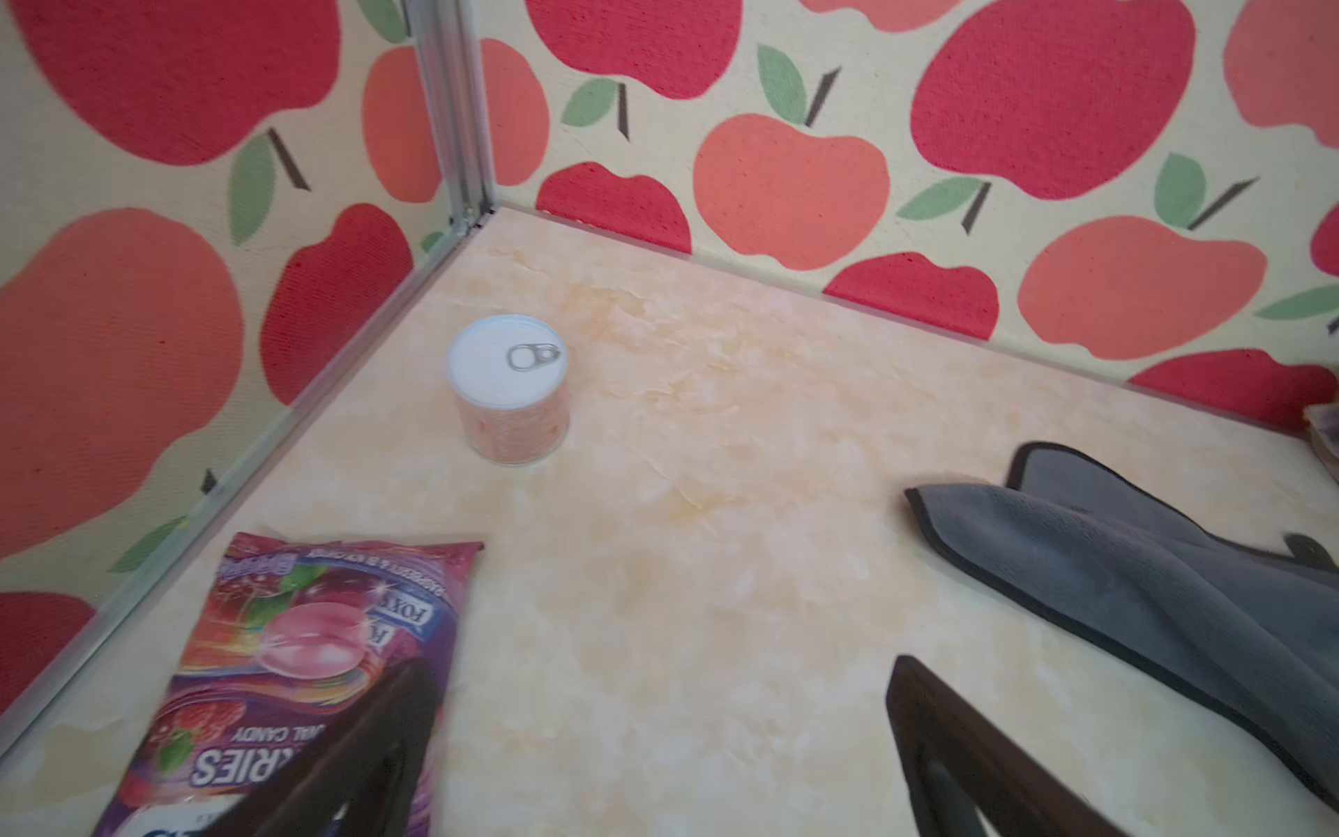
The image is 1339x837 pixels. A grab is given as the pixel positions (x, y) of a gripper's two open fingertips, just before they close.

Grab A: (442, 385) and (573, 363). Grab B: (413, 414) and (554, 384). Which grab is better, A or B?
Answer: A

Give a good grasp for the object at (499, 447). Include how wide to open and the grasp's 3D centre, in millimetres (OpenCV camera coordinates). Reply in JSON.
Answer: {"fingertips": [[442, 403], [579, 383]], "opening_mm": 90, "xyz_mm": [-101, -11, 319]}

